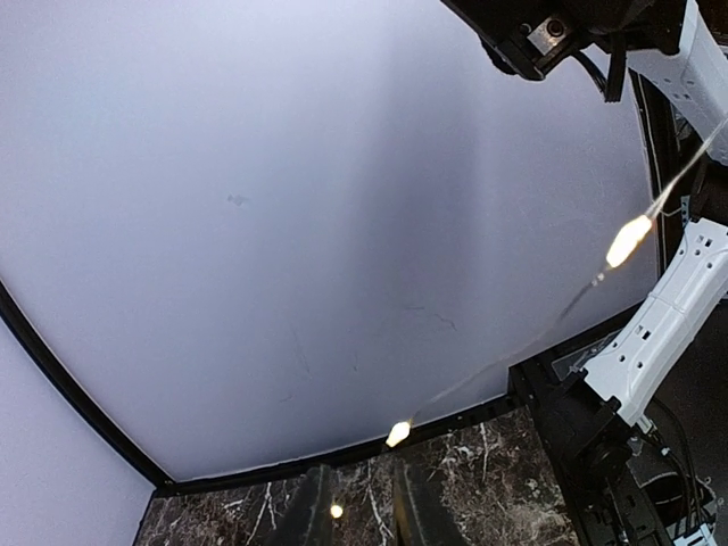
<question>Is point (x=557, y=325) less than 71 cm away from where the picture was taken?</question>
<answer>yes</answer>
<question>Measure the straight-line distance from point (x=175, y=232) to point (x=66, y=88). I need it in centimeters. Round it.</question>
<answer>about 25 cm</answer>
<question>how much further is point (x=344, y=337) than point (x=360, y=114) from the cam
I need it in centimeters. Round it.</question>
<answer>about 13 cm</answer>
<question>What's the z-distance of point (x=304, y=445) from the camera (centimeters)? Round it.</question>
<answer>about 62 cm</answer>
